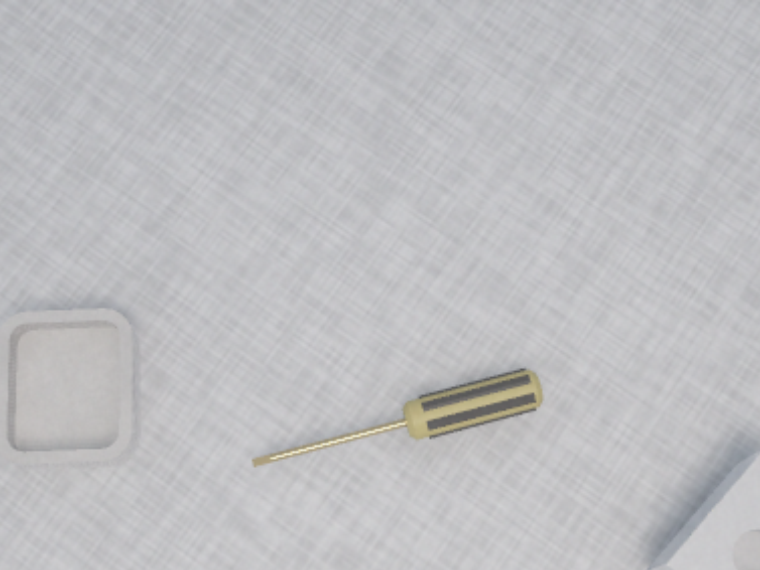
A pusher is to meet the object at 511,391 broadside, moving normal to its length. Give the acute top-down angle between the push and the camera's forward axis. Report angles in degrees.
15
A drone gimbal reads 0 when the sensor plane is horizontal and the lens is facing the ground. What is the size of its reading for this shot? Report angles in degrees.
16
